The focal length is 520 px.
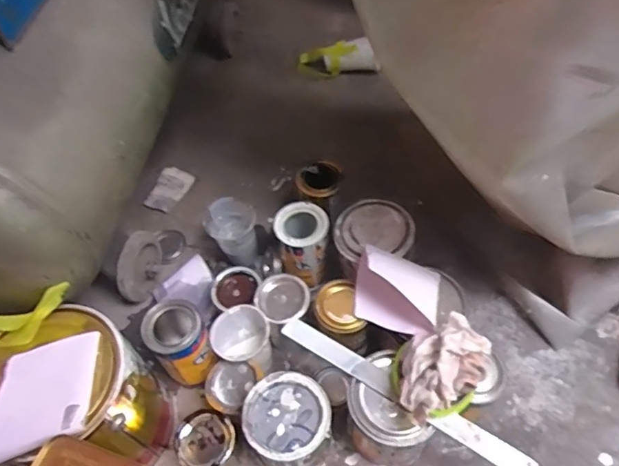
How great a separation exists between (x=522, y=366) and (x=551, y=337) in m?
0.062

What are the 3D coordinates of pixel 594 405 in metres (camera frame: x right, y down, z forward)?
(0.390, 0.236, 0.705)

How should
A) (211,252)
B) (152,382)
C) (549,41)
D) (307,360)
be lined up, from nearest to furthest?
1. (549,41)
2. (152,382)
3. (307,360)
4. (211,252)

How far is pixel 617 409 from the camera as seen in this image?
699 mm

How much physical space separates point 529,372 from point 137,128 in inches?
24.75

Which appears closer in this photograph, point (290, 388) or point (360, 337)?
point (290, 388)

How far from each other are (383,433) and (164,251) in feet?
1.665

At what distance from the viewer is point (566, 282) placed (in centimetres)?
75.0

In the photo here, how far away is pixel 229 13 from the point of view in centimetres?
111.2

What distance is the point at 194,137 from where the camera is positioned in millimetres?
1012

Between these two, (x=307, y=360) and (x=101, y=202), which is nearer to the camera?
(x=101, y=202)

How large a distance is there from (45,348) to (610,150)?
24.48 inches

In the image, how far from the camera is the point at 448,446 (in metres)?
0.682

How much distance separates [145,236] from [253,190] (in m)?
0.222

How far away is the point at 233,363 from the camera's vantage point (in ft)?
2.290

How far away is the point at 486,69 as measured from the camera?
43.3cm

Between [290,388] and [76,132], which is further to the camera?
[290,388]

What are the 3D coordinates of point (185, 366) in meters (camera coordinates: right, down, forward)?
(-0.167, 0.180, 0.698)

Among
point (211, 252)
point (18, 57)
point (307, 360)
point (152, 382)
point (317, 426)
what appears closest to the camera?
point (18, 57)

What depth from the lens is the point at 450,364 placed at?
54.1cm

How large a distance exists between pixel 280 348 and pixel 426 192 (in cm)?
38.0

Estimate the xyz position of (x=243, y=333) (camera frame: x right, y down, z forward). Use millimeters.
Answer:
(-94, 144, 740)

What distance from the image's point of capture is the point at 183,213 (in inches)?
38.38
